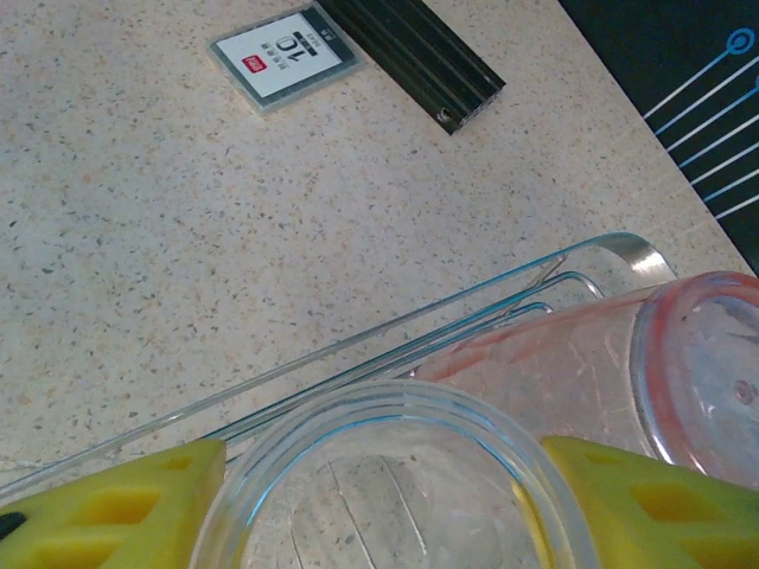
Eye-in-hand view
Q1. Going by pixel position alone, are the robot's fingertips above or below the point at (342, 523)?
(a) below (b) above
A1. (b)

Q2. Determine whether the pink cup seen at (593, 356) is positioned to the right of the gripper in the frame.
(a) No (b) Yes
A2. (b)

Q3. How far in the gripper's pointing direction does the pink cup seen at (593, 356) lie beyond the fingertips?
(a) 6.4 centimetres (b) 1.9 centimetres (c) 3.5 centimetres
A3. (c)

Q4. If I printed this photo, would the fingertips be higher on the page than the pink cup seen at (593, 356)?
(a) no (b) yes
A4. (a)

